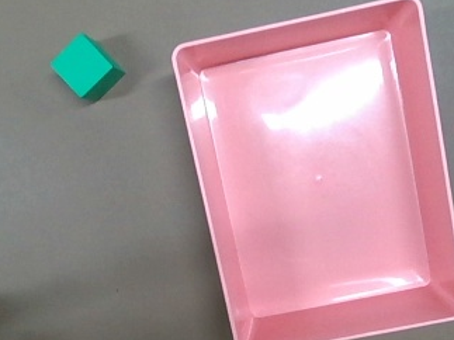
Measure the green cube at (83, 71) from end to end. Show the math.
Actual size ≈ 5.2 cm
Edge pixels: (69, 85), (105, 51)
Apparent size = √((105 − 69)² + (85 − 51)²) = 50 px
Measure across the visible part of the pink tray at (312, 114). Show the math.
Actual size ≈ 24.5 cm
Edge pixels: (205, 205), (443, 154)
Apparent size = √((443 − 205)² + (205 − 154)²) = 243 px
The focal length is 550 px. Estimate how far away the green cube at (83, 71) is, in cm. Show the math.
Distance from the camera = focal length × actual size ÷ apparent size = 550 × 5.2 ÷ 50 = 57.2 cm
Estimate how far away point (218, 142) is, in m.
0.626
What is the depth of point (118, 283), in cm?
65.8
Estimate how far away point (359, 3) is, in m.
0.596
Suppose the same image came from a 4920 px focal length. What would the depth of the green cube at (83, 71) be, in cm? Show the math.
Distance from the camera = focal length × actual size ÷ apparent size = 4920 × 5.2 ÷ 50 = 511.7 cm
